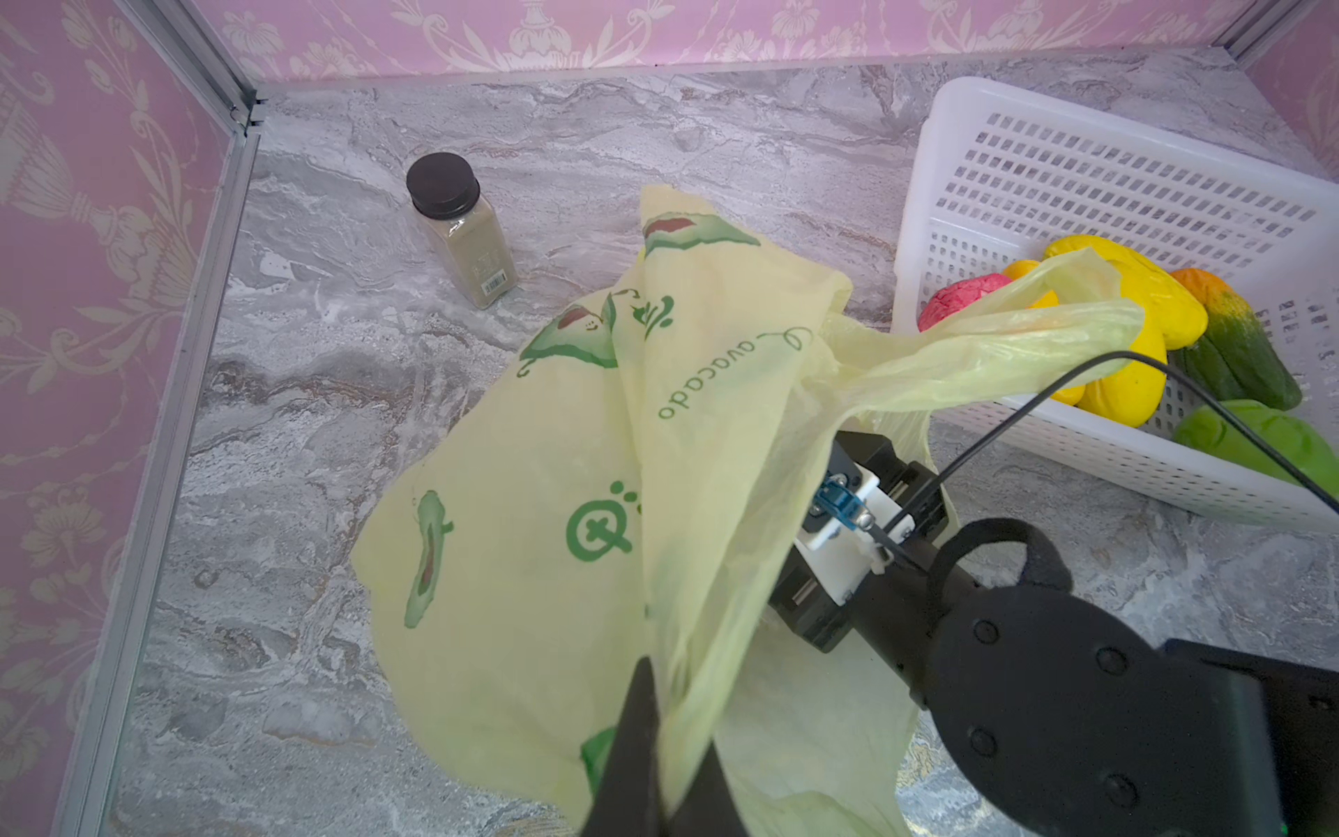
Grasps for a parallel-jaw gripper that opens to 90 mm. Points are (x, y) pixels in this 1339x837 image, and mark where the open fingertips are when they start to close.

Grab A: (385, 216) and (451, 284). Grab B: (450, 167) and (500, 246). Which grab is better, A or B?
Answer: B

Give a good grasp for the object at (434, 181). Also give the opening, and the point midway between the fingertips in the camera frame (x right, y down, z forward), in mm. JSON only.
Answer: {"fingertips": [[407, 233], [504, 197]], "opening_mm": 70, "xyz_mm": [-146, -129, 330]}

